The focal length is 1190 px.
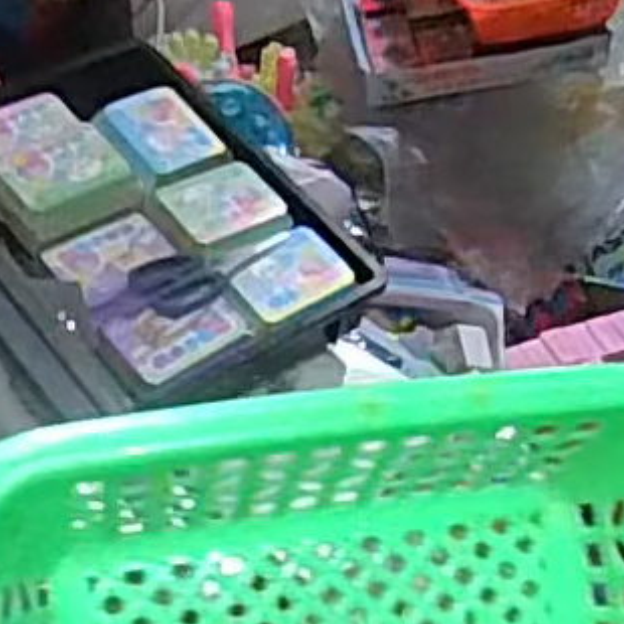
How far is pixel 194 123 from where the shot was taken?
48.53 inches

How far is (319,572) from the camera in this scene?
0.376 m

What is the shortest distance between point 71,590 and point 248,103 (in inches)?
55.13

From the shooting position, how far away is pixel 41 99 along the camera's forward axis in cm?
125.2

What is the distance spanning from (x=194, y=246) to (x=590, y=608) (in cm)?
79.8

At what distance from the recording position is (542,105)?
153.4cm

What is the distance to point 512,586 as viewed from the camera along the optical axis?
1.273 feet

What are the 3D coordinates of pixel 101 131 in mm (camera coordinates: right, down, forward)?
(-208, -177, 1219)

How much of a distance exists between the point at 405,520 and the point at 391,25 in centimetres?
126.5

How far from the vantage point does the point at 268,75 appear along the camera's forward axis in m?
1.775

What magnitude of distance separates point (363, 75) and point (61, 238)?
0.525 meters

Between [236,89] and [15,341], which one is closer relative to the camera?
[15,341]

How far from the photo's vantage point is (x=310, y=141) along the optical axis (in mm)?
1729

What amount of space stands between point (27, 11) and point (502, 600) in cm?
126.6

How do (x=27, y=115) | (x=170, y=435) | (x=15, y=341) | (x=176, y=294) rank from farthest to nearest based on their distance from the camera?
(x=27, y=115) → (x=176, y=294) → (x=15, y=341) → (x=170, y=435)

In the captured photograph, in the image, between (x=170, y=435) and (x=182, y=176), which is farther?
(x=182, y=176)

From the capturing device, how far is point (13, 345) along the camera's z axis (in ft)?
2.678

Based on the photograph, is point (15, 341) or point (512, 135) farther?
point (512, 135)

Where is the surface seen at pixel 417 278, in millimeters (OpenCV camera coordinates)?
(125, -39, 1410)

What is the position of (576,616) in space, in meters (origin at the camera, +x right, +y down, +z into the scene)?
(0.089, 0.102, 0.387)

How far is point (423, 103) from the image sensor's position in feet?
4.924

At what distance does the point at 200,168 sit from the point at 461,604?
0.858 meters

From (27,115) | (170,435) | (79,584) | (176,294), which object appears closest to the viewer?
(170,435)
